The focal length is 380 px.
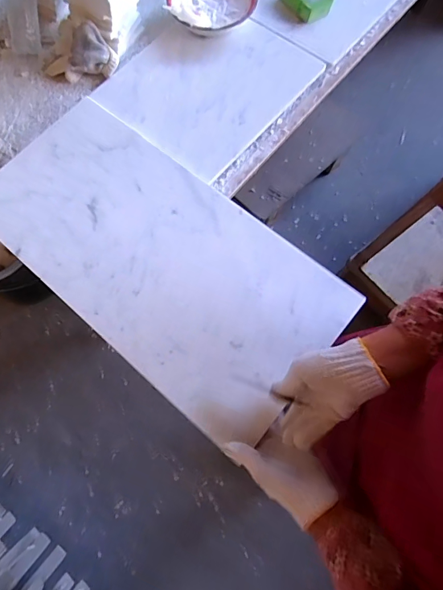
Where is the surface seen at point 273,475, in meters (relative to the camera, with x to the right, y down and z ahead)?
(0.060, 0.222, 0.494)

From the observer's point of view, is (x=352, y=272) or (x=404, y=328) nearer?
(x=404, y=328)

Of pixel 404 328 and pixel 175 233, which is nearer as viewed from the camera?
pixel 404 328

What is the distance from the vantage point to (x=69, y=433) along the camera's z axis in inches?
50.35

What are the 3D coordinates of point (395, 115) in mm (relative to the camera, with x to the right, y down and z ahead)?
(777, -822, 1800)

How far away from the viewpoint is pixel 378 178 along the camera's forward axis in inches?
66.48

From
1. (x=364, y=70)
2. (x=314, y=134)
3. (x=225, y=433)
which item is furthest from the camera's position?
(x=364, y=70)

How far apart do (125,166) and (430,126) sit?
1.730 meters

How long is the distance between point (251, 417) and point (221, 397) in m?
0.049

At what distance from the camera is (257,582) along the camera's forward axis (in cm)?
121.2

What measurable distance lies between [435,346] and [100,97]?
675mm

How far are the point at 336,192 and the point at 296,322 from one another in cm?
121.7

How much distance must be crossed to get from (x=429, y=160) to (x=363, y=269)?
2.663 ft

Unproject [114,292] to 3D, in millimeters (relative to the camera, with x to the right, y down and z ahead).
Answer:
(-172, -5, 582)

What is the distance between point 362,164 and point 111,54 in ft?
4.210

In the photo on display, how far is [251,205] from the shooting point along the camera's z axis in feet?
4.665

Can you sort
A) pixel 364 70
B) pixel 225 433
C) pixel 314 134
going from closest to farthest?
pixel 225 433 < pixel 314 134 < pixel 364 70

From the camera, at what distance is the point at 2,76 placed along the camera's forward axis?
710mm

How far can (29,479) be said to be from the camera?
4.070 ft

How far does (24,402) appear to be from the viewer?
4.266ft

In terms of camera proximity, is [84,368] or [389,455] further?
[84,368]

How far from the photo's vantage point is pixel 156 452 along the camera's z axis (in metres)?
1.280

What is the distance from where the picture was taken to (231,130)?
2.311ft
